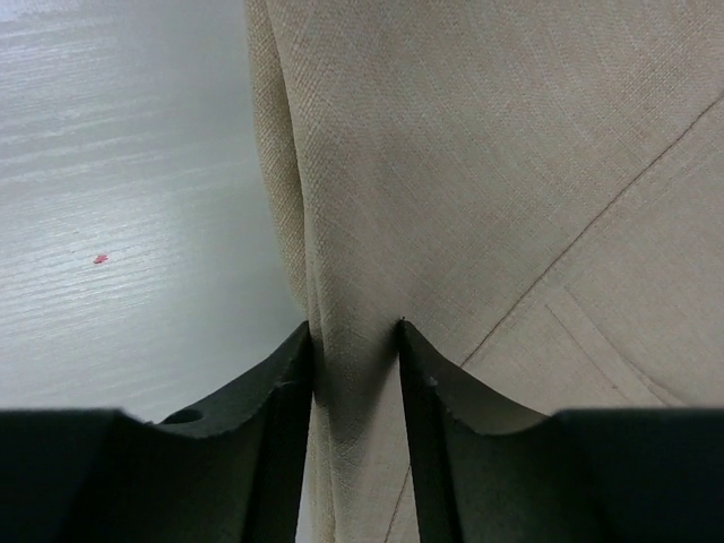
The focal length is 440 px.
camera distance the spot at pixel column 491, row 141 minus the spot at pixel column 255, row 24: 26 mm
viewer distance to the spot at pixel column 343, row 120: 121 mm
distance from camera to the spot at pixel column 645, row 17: 141 mm
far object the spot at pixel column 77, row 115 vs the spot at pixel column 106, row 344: the spot at pixel column 106, row 344
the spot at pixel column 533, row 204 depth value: 152 mm
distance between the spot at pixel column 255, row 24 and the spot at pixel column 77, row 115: 52 mm
